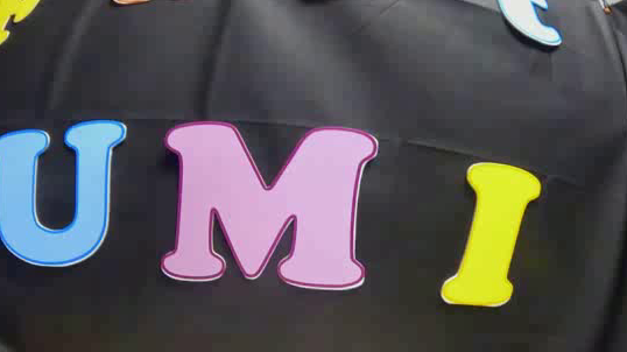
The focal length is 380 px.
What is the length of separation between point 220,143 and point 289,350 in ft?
1.408

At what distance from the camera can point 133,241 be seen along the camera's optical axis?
1.938 feet

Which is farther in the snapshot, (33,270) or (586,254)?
(586,254)

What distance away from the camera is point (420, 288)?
626 mm

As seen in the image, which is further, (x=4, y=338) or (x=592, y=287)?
(x=592, y=287)

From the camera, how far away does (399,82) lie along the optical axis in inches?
25.25

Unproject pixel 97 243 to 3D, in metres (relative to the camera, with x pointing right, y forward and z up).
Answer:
(-0.387, 0.580, -0.112)

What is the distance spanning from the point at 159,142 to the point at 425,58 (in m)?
0.501

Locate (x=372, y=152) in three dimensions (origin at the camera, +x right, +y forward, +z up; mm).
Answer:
(97, 619, 48)

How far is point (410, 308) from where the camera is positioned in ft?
2.045

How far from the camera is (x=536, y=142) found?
0.671 m

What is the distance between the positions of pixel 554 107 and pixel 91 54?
92.6cm

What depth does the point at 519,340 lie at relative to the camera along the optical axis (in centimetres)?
64.7

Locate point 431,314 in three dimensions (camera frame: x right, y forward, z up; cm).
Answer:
(22.6, 62.8, -28.2)

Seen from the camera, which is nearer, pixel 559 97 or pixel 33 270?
pixel 33 270

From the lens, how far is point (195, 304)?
589mm

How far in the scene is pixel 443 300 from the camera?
0.631m

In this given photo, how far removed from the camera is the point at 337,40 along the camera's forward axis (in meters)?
0.635

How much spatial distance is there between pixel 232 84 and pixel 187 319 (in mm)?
472

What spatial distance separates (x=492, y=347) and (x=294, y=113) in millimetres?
654

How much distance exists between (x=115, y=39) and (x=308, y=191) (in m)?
0.503
